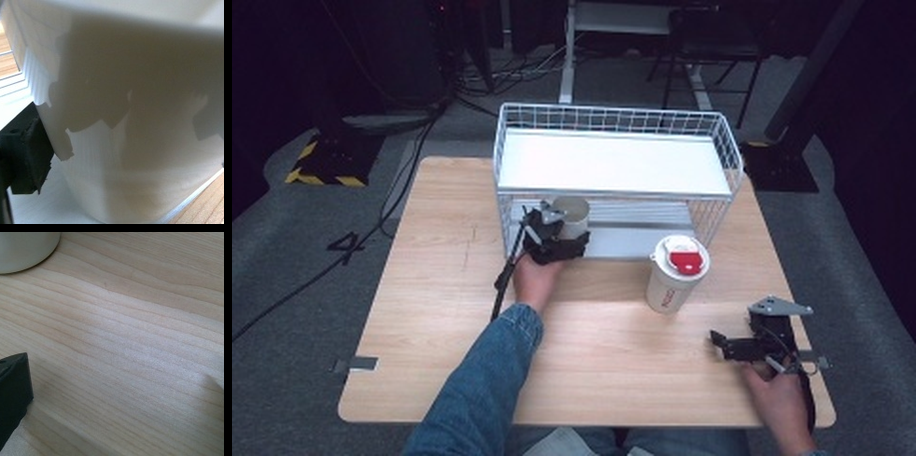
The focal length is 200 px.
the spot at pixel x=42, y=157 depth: 8.3 centimeters
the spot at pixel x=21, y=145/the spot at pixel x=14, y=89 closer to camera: the spot at pixel x=21, y=145
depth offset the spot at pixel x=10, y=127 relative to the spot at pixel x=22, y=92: -9.8 centimeters
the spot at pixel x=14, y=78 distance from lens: 18.5 centimeters
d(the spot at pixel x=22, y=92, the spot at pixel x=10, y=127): 10.8 centimeters
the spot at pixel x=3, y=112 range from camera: 15.9 centimeters
